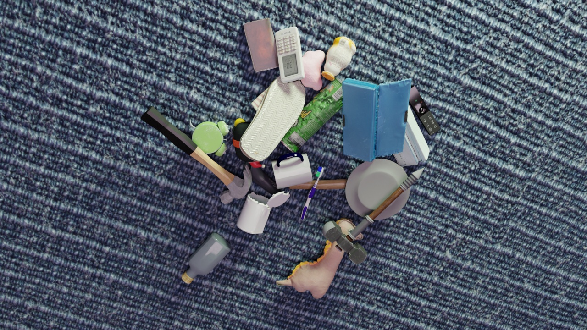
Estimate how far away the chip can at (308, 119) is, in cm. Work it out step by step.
Edge pixels: (341, 85), (282, 144)
Physical size parallel to the image plane: about 22.0 cm
Size in pixels = sqrt((341 - 282)^2 + (144 - 85)^2) = 83 px
Focal length: about 420 px
Depth = focal length * physical size / size in pixels = 420 * 22.0 / 83 = 111.3 cm
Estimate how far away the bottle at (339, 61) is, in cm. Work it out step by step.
Edge pixels: (348, 38), (327, 79)
Physical size parallel to the image plane: about 11.7 cm
Size in pixels = sqrt((348 - 327)^2 + (79 - 38)^2) = 46 px
Depth = focal length * physical size / size in pixels = 420 * 11.7 / 46 = 106.8 cm
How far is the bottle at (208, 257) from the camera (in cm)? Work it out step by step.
Edge pixels: (224, 238), (184, 282)
Physical size parallel to the image plane: about 16.9 cm
Size in pixels = sqrt((224 - 184)^2 + (282 - 238)^2) = 59 px
Depth = focal length * physical size / size in pixels = 420 * 16.9 / 59 = 120.3 cm
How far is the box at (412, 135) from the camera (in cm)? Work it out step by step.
Edge pixels: (412, 111), (397, 163)
Physical size parallel to the image plane: about 14.8 cm
Size in pixels = sqrt((412 - 397)^2 + (163 - 111)^2) = 54 px
Depth = focal length * physical size / size in pixels = 420 * 14.8 / 54 = 115.1 cm
